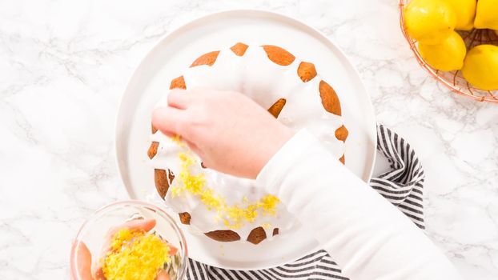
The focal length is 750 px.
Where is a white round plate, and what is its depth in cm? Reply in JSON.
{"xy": [217, 39], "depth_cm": 96.3}
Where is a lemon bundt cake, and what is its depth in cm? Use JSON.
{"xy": [226, 191], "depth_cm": 88.4}
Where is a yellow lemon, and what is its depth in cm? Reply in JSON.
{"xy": [445, 53], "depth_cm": 91.6}
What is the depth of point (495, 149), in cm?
101.0
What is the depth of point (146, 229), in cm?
87.1
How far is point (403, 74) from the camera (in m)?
1.00
